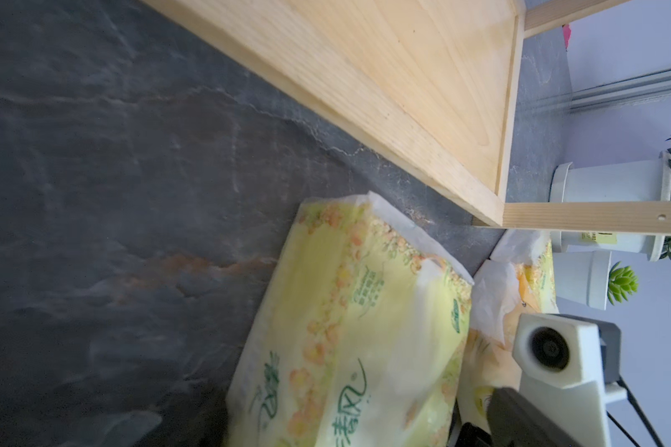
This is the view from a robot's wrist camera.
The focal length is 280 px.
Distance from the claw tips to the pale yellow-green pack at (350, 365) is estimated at 0.02m.
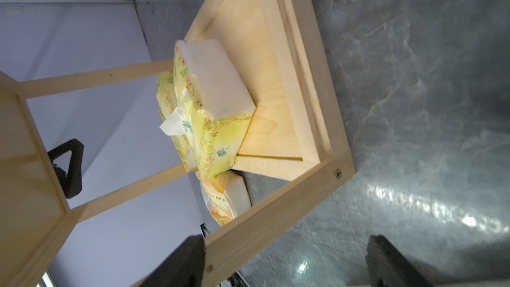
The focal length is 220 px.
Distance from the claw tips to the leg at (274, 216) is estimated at 0.03m.
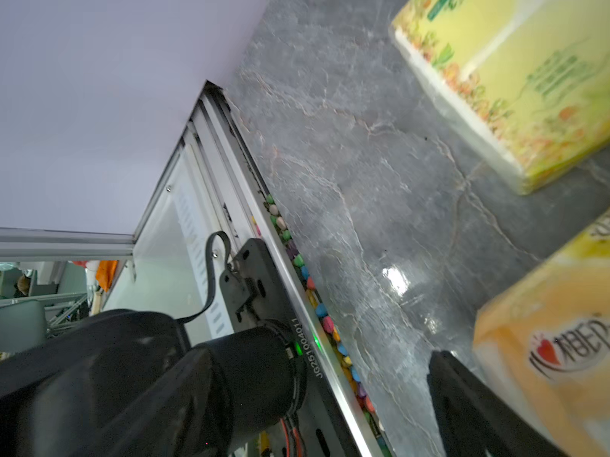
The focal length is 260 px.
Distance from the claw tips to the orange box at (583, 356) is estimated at 0.09m.
